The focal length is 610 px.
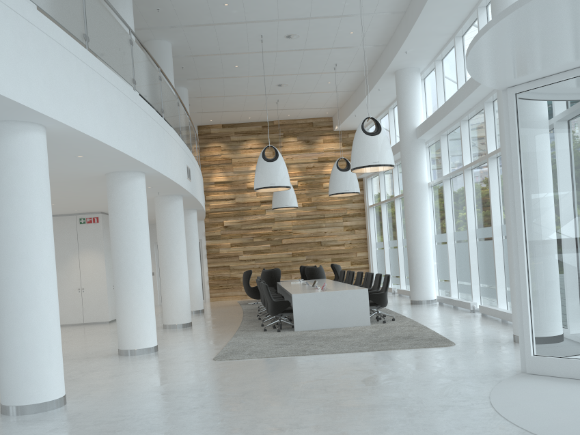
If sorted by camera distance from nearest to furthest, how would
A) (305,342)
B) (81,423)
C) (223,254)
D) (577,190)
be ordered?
1. (81,423)
2. (577,190)
3. (305,342)
4. (223,254)

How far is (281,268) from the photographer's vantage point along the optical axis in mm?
23026

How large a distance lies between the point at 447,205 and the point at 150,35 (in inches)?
319

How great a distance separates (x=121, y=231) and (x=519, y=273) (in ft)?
21.0

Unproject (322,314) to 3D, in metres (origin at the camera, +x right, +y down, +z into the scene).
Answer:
(0.63, 1.89, 11.73)

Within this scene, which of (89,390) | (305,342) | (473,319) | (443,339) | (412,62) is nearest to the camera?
(89,390)

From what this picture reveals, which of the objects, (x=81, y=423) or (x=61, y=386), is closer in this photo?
(x=81, y=423)

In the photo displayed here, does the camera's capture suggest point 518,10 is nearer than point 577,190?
Yes

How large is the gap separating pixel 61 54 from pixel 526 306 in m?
5.81

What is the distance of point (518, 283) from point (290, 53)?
35.5ft

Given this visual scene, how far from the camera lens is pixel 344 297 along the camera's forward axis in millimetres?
11778

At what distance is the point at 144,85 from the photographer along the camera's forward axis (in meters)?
10.3

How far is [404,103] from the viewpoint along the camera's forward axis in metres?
16.0

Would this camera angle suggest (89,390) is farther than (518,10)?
Yes

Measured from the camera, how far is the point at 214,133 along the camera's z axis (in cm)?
2325

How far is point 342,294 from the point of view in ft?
38.7

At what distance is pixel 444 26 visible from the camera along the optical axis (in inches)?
525

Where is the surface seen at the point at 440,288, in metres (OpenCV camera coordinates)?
(4.08, 1.93, 16.37)

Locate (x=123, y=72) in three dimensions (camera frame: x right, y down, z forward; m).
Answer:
(-2.47, -2.15, 9.18)

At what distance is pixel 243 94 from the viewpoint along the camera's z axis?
19.5 m

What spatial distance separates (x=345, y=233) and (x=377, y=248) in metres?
1.37

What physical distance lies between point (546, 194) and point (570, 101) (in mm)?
950

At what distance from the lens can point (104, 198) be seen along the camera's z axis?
13816 millimetres
